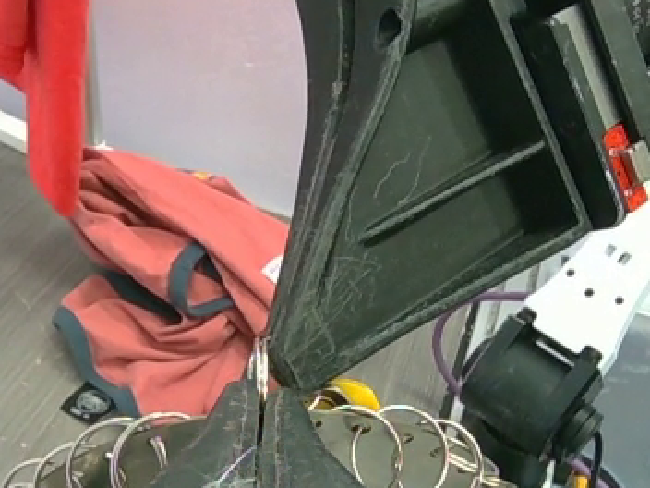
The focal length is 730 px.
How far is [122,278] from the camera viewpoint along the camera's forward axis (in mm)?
643

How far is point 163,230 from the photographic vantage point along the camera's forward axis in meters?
0.627

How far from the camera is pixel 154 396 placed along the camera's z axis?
552 millimetres

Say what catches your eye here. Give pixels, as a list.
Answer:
- key (351, 396)

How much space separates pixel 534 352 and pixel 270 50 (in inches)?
17.12

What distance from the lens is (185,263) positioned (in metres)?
0.600

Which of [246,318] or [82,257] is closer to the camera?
[246,318]

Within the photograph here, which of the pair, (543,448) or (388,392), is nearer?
(543,448)

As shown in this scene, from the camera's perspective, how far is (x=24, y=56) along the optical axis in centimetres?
53.0

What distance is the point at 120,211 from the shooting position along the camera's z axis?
2.098 feet

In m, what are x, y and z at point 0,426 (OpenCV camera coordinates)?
(-0.252, 0.141, 0.533)

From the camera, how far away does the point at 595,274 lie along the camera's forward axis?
472mm

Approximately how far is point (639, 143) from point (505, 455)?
0.378 m

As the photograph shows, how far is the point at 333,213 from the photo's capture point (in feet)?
0.519

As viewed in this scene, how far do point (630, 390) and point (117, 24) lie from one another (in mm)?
629

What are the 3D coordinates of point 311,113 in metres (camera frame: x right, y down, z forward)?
(-0.004, -0.032, 0.182)

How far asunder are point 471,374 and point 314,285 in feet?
1.134
